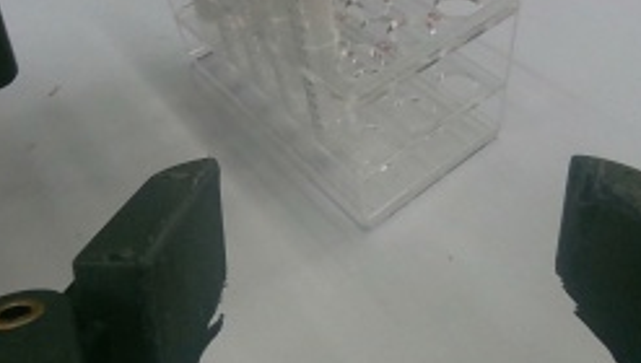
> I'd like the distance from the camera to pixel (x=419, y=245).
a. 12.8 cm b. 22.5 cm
b
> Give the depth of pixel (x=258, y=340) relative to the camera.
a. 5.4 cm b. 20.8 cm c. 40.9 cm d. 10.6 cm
b
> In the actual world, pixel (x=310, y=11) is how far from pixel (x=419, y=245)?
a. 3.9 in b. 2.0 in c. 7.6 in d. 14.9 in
a
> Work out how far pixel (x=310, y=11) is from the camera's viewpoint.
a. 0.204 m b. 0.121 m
a
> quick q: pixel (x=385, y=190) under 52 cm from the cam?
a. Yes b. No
a
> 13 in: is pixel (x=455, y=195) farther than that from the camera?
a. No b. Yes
a
